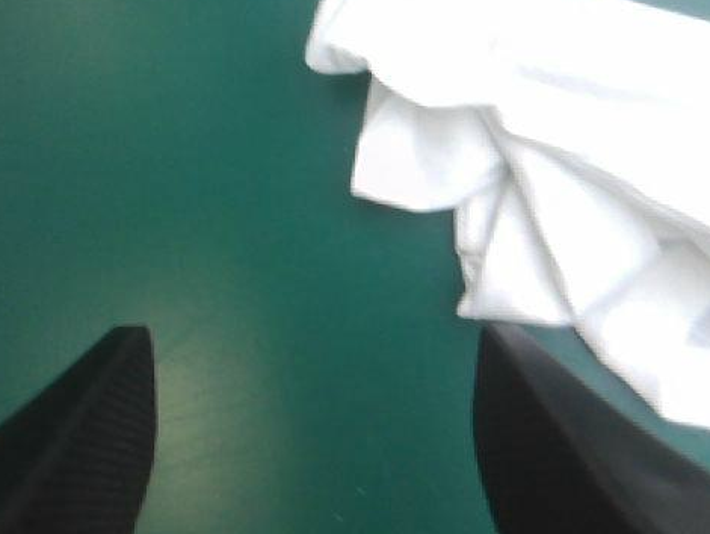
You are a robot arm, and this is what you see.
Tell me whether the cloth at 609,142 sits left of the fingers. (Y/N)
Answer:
N
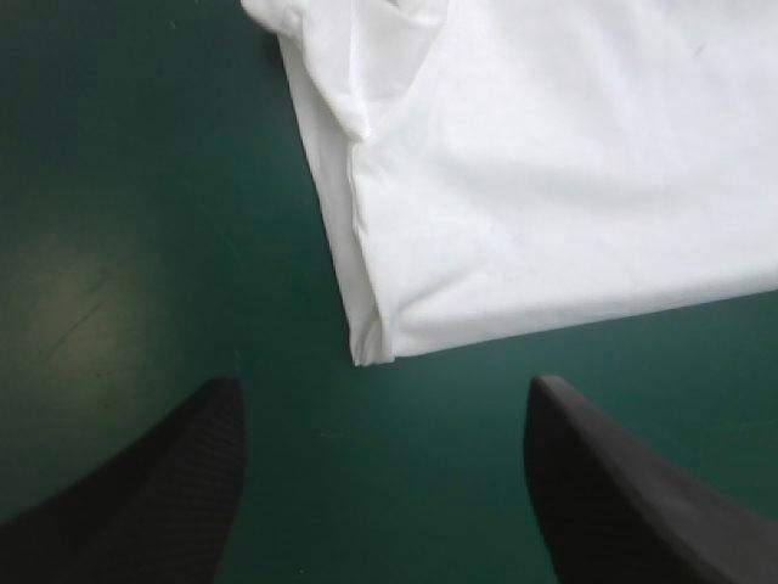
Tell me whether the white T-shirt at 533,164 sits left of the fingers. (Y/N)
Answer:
N
